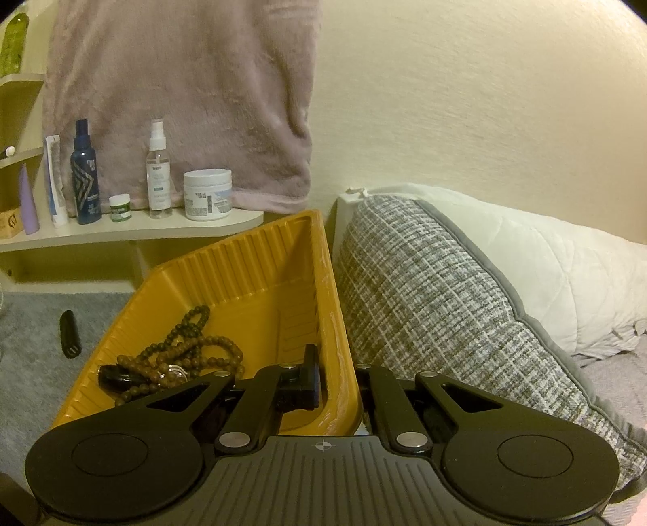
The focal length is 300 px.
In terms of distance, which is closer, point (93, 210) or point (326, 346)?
point (326, 346)

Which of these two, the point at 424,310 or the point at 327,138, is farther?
the point at 327,138

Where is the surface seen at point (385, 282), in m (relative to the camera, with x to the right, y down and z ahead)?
(0.055, 0.004, 0.255)

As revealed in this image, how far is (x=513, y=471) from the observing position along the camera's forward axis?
3.9cm

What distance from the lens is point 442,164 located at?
1.558 feet

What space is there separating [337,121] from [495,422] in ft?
1.481

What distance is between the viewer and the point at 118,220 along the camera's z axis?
0.336 meters

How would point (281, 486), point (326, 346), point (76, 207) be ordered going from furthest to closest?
point (76, 207) → point (326, 346) → point (281, 486)

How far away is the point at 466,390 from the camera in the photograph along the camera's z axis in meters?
0.072

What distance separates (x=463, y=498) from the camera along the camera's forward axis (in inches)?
1.46

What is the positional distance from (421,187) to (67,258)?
0.581 m

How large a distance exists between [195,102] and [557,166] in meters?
0.745

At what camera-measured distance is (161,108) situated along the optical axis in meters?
0.316

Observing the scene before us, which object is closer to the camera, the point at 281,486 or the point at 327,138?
the point at 281,486

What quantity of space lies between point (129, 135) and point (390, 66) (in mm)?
405

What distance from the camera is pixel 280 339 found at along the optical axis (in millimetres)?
236

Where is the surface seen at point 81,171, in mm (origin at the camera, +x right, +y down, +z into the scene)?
(-327, -145, 294)

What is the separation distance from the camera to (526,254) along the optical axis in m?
0.358

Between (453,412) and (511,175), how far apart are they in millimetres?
620

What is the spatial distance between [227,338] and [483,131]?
0.542 metres

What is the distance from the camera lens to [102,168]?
1.084 ft

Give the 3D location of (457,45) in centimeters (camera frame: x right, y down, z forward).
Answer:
(23.7, -40.6, 37.2)

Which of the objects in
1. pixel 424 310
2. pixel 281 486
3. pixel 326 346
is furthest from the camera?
pixel 424 310
